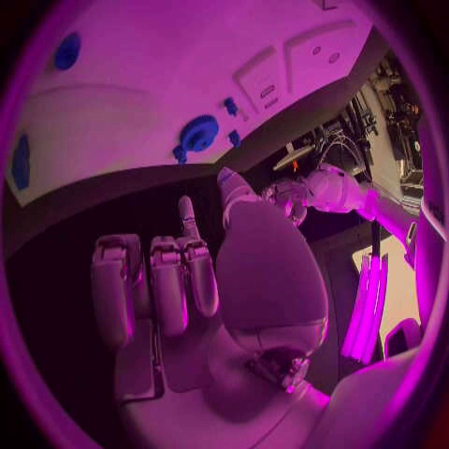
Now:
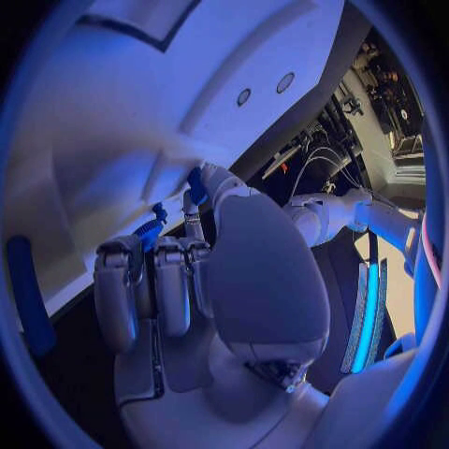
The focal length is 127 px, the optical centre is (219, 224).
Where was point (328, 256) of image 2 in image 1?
[325, 262]
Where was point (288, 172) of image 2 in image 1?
[298, 171]
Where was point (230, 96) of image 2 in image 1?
[313, 45]
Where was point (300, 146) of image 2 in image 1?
[314, 146]
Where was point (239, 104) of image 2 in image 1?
[313, 54]
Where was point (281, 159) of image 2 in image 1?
[293, 154]
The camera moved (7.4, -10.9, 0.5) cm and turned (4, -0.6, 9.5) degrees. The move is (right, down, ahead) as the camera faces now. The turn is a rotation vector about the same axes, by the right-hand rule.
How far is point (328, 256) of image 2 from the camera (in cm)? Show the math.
In image 1: (325, 262)
Lens distortion: too large to triangulate
Estimated depth ≈ 172.2 cm
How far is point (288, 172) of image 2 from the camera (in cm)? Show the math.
In image 1: (298, 171)
Lens distortion: too large to triangulate
Estimated depth ≈ 191.5 cm
